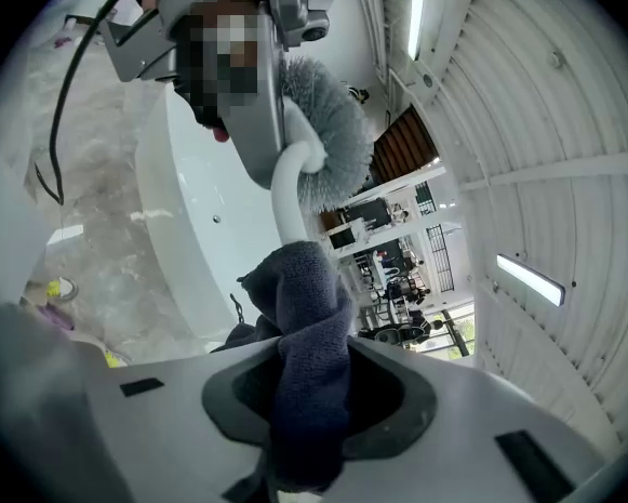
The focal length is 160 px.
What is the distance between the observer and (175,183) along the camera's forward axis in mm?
557

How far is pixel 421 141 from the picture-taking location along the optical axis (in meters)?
2.663

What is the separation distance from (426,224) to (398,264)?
1065mm

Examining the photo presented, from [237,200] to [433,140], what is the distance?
11.130 ft

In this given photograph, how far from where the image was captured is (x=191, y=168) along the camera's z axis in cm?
62.9

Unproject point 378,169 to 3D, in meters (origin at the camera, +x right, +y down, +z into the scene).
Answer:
(1.805, -2.330, 4.140)

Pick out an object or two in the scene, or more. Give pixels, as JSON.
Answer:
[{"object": "handle", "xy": [289, 195]}]

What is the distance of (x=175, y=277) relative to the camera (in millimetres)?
721

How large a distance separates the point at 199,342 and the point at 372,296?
13.100 feet

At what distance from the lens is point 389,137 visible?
11.133ft

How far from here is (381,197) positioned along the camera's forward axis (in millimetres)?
3298

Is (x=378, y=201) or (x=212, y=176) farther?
(x=378, y=201)

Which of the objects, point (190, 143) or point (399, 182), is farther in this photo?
point (399, 182)

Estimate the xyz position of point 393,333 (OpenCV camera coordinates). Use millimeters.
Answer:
(1429, 1475, 2546)

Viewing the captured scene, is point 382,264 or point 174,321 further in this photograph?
point 382,264

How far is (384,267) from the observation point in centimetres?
337.0

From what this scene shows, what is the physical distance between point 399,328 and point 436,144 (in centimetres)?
341.7

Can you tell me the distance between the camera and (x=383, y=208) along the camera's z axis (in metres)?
3.036
